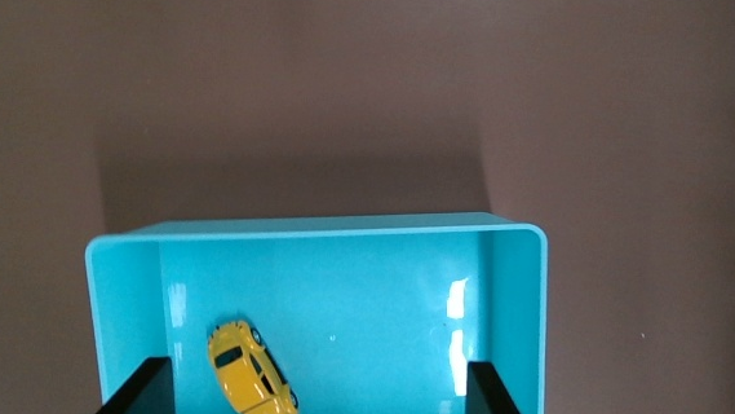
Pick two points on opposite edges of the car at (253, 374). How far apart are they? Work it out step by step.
True span ~ 4.8 cm
Edges: (224, 392), (274, 362)
Apparent span = sqrt((274 - 224)**2 + (392 - 362)**2) = 58 px
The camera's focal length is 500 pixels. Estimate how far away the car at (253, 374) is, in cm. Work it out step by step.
Depth = focal length * true span / apparent span = 500 * 4.8 / 58 = 41.4 cm
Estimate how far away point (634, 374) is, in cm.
46.3
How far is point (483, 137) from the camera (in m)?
0.434
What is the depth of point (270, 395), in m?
0.432
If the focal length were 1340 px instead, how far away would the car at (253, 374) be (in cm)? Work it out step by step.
Depth = focal length * true span / apparent span = 1340 * 4.8 / 58 = 110.9 cm
